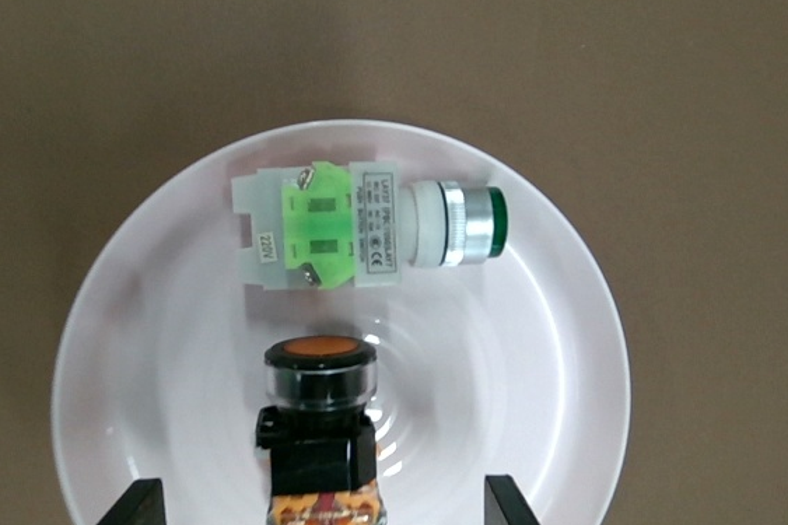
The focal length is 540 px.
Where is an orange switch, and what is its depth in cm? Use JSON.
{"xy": [318, 457], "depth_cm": 15.9}
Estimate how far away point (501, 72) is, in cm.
18.6
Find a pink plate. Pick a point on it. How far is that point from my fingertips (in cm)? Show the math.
Where the fingertips would meet: pixel (324, 486), depth ≈ 16.4 cm
Pink plate: pixel (135, 357), depth ≈ 17.4 cm
Forward = object depth - fingertip depth = 17.4 - 16.4 = 1.0 cm
Right of the fingertips ≈ -6.2 cm
Down from the fingertips ≈ -3.8 cm
Straight-line distance = sqrt(forward^2 + right^2 + down^2) = sqrt(1.0^2 + (-6.2)^2 + (-3.8)^2) = 7.3 cm
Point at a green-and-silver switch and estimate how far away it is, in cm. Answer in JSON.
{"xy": [357, 226], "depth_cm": 15.6}
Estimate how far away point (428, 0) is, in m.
0.18
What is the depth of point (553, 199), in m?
0.19
